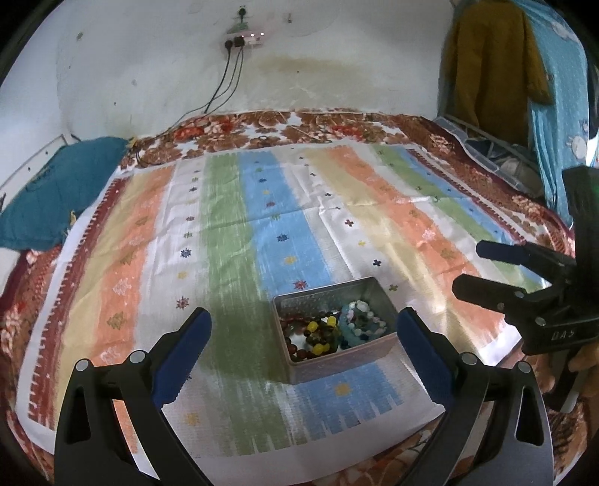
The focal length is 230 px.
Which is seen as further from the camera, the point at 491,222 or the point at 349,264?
the point at 491,222

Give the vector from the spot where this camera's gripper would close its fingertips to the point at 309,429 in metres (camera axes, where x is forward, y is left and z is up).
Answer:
(0.066, -0.007, -0.168)

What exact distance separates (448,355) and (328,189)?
1.779 ft

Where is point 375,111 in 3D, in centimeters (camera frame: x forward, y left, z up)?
(105.8, -39.2, 73.8)

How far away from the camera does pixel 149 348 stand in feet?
0.808

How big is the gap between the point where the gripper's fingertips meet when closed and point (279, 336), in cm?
11.9

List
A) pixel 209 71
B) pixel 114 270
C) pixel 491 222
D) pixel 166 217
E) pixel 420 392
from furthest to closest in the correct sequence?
pixel 209 71
pixel 491 222
pixel 166 217
pixel 114 270
pixel 420 392

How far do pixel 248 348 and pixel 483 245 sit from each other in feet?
0.987

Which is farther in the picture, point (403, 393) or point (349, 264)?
point (349, 264)

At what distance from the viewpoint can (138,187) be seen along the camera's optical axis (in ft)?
1.863

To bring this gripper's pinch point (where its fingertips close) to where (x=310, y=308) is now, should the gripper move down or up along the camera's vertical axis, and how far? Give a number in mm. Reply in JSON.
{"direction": "down", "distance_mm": 48}

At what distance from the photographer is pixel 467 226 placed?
512 mm

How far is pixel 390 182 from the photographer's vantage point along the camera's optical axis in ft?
2.134

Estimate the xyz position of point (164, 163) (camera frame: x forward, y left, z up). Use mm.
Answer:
(684, 501, 301)

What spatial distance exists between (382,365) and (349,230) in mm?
275

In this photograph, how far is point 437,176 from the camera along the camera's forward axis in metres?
0.751

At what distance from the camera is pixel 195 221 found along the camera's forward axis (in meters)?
0.464

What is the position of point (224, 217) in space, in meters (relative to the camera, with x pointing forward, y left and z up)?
(0.481, 0.173, 0.066)

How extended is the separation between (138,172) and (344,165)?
73.0 cm

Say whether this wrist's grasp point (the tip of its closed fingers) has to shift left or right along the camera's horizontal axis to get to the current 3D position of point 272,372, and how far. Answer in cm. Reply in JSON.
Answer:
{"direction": "left", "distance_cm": 3.8}

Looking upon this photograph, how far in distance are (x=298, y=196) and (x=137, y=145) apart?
0.795 meters

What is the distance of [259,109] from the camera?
916 mm

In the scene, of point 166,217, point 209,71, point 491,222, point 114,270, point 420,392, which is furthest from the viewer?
point 209,71

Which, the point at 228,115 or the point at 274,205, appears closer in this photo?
the point at 274,205

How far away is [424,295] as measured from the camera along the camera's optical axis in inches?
13.60

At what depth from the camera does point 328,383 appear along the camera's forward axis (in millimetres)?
245

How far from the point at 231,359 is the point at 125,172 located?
0.810m
